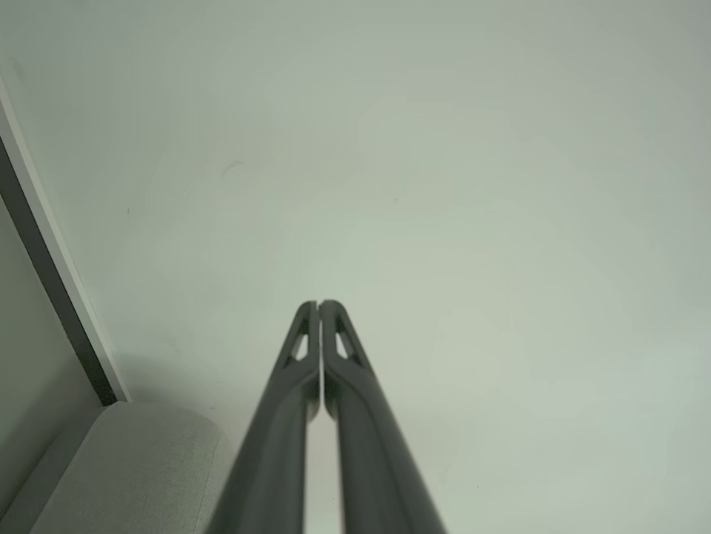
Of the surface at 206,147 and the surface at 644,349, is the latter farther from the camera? Yes.
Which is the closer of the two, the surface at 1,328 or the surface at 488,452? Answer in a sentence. Of the surface at 1,328 and the surface at 488,452, the one in front from the camera's view is the surface at 1,328.
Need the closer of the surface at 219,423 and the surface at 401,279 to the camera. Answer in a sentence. From the camera's viewpoint, the closer of the surface at 219,423 and the surface at 401,279 is the surface at 401,279.
